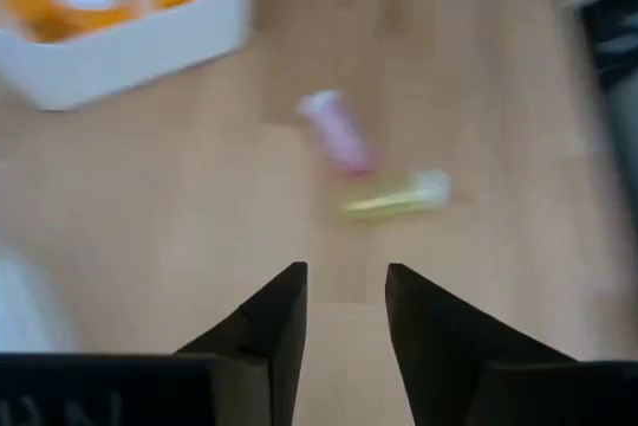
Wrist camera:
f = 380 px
The gripper, to aim squarely at the white bin at pixel (x=66, y=72), must move in the image up.
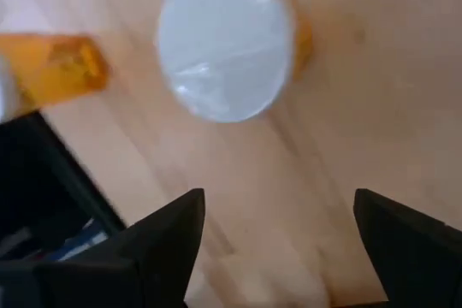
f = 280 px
The gripper, to aim squarely at the white cap at pixel (x=225, y=38), must move in the image up.
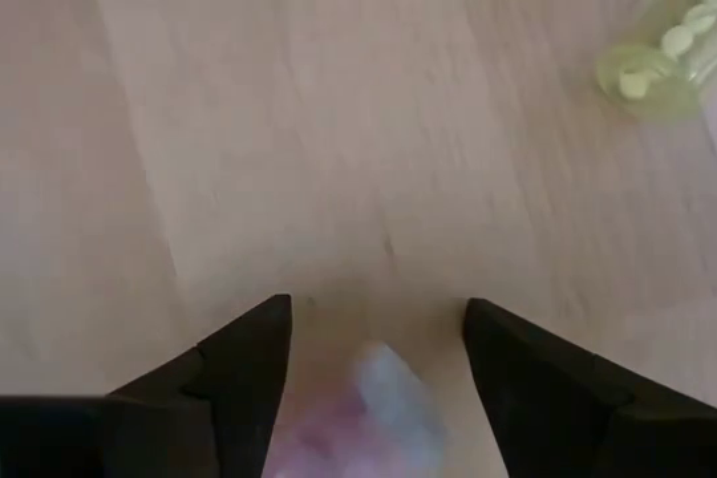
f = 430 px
The gripper, to aim squarely at the yellow-green bottle, must move in the image up.
